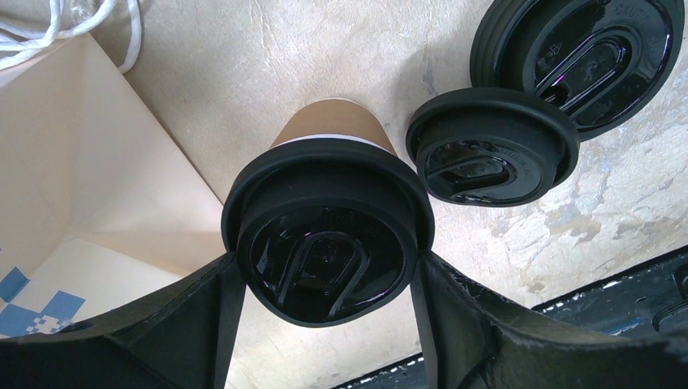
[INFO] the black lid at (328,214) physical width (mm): 77
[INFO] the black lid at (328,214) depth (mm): 125
